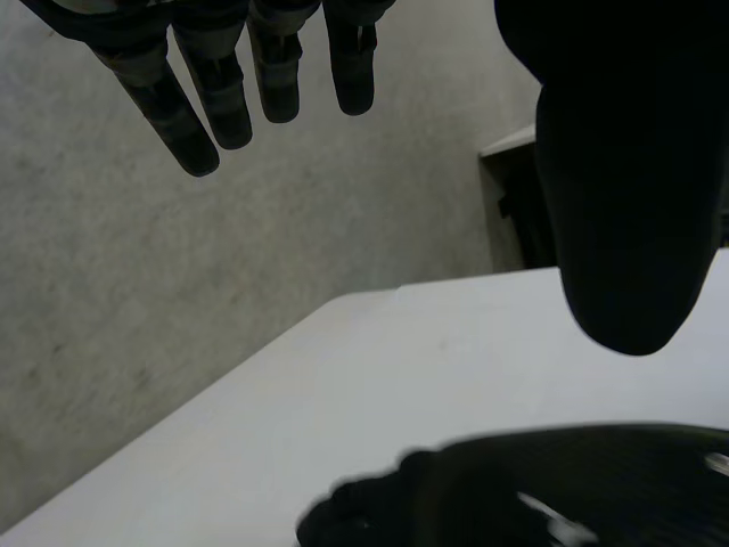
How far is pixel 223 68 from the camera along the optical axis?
0.168 metres

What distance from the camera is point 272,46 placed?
0.554 ft

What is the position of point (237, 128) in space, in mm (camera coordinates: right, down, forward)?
(-56, -65, 194)

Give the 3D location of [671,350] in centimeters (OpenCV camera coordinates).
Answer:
(28.9, 6.9, 41.9)

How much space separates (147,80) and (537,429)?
14.51 inches

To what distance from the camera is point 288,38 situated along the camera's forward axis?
0.551 ft

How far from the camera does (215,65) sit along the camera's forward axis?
0.165 m

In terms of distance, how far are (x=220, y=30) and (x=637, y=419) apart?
1.233ft

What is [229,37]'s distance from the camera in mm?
152

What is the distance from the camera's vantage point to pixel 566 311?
21.95 inches

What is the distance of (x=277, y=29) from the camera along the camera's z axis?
0.157m

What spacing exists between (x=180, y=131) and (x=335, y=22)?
0.238 ft

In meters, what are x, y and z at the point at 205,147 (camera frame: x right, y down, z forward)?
(-0.067, -0.054, 0.185)

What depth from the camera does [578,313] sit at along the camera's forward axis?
169 mm

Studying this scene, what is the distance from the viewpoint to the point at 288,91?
0.187m
